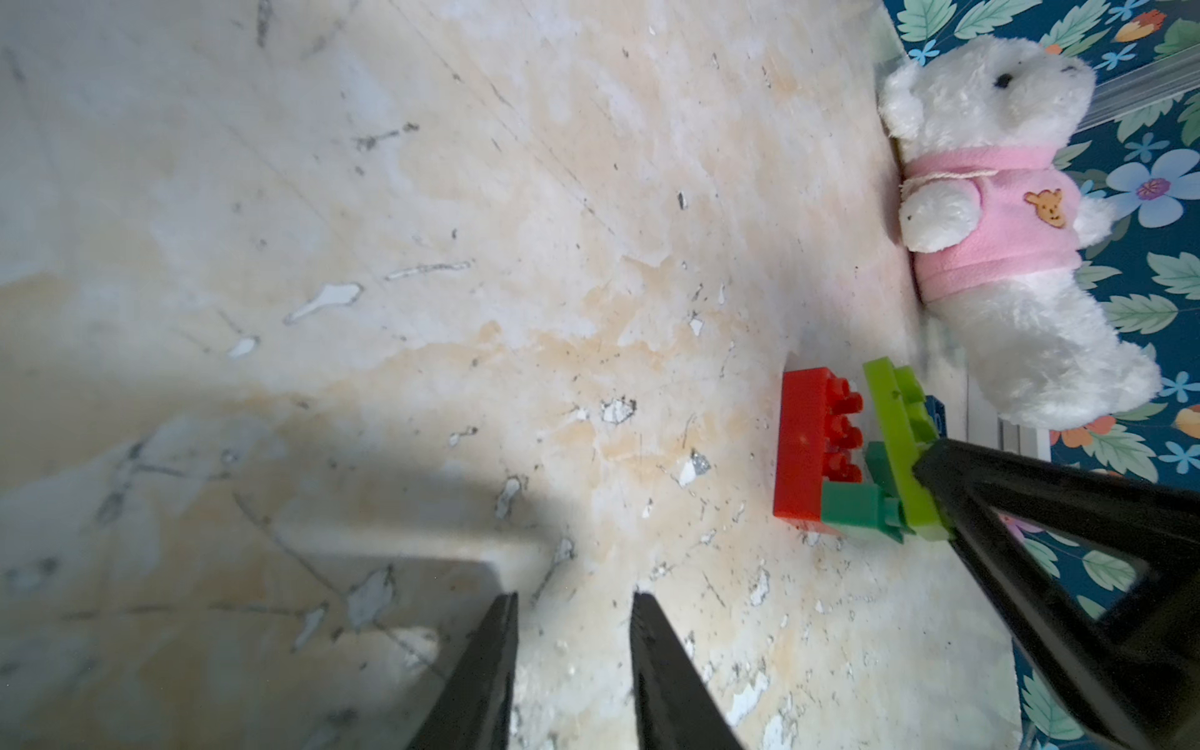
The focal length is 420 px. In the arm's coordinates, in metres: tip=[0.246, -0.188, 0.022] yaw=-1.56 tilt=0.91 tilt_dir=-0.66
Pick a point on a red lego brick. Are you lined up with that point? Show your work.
Red lego brick: at (819, 435)
Spot straight below the gripper: (579, 614)
Gap right in the picture ≈ 0.128 m
Gap up in the picture ≈ 0.043 m
Picture right, in the arm's axes = (cos(yaw), sin(yaw)) = (cos(-1.56), sin(-1.56)) = (0.011, -1.000)
Picture up, in the arm's axes = (-sin(yaw), cos(yaw)) = (1.000, 0.011)
Move = gap right × picture right + gap up × picture up = 0.128 × (0.011, -1.000) + 0.043 × (1.000, 0.011) = (0.044, -0.128) m
New position = tip + move = (0.246, -0.188) + (0.044, -0.128) = (0.290, -0.316) m
Distance to move = √(0.044² + (-0.128)²) = 0.135 m
Lined up (within 0.02 m)? 0.135 ≥ 0.02, so no
